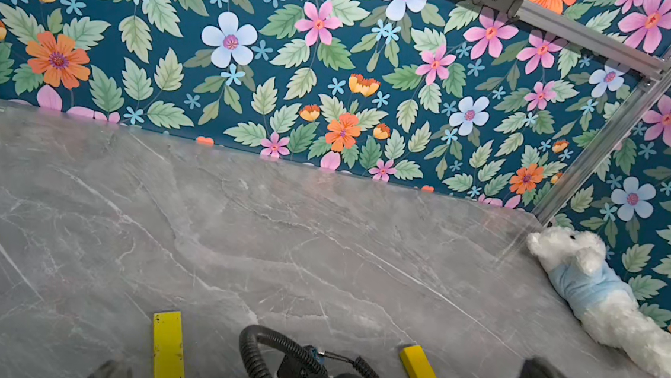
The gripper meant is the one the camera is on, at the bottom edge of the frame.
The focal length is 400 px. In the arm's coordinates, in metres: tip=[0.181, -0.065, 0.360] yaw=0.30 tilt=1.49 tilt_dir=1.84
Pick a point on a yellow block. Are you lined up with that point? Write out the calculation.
Yellow block: at (168, 321)
Where the gripper would land if it went straight down: below the picture
Offset right in the picture ~ -0.065 m
Offset up in the picture ~ 0.227 m
Picture right, in the arm's axes = (cos(yaw), sin(yaw)) = (cos(0.30), sin(0.30)) = (0.955, 0.296)
Picture up, in the arm's axes = (-sin(yaw), cos(yaw)) = (-0.296, 0.955)
Move = offset right * picture right + offset up * picture up = -0.065 * (0.955, 0.296) + 0.227 * (-0.296, 0.955) = (-0.129, 0.198) m
Target = tip + move = (0.181, -0.065) + (-0.129, 0.198) = (0.052, 0.133) m
Length of the move = sqrt((-0.129)**2 + 0.198**2) = 0.236 m
Lined up (within 0.02 m)? 0.236 >= 0.02, so no
